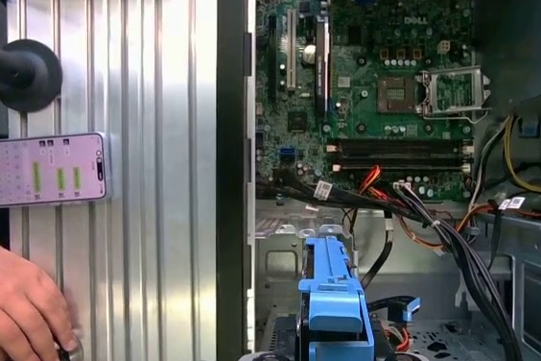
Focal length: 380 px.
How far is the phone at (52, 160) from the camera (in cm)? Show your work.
Real span ≈ 7.6 cm
Edge pixels: (51, 136), (55, 202)
Span in pixels = √((55 − 51)² + (202 − 136)²) = 66 px
Depth = focal length × real span ÷ span in pixels = 380 × 7.6 ÷ 66 = 43.8 cm
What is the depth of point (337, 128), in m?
0.424
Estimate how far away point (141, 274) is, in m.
0.440
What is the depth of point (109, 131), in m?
0.439
